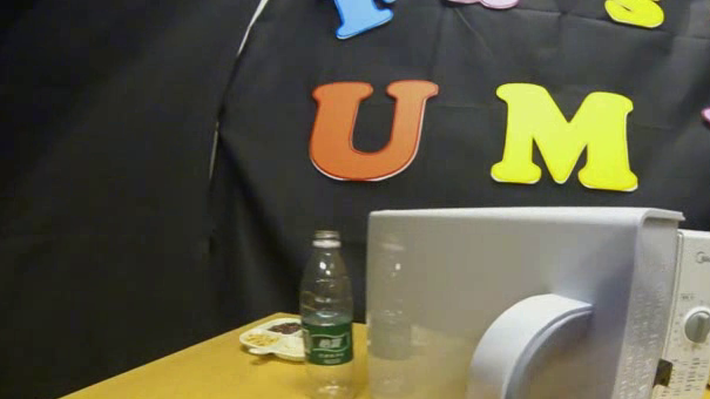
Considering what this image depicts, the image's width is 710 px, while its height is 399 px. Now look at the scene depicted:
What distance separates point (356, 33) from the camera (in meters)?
0.977

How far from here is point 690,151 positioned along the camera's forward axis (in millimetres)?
628

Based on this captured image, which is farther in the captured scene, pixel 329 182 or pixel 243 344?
pixel 329 182

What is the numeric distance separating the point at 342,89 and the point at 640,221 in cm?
92.5

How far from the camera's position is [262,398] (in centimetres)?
38.8

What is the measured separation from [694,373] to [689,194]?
23.47 inches

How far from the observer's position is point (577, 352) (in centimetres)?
9.4

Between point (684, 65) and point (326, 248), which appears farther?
point (684, 65)

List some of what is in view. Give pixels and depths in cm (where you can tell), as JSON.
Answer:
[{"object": "plastic bottle", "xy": [326, 316], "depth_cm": 39.6}, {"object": "microwave door", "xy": [502, 310]}, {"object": "microwave oven", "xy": [696, 316], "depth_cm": 24.8}]

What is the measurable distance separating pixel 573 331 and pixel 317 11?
1188 millimetres

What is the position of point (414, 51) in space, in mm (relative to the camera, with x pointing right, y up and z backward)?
(121, 447, -922)

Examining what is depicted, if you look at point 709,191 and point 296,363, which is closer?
point 296,363

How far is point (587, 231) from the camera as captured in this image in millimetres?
101

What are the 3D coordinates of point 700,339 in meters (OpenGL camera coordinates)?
(0.358, -0.162, -0.244)

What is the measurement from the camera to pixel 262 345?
1.785ft

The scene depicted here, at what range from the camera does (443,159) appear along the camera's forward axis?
843mm

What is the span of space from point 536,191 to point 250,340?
2.235 ft

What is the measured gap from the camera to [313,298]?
40.5cm
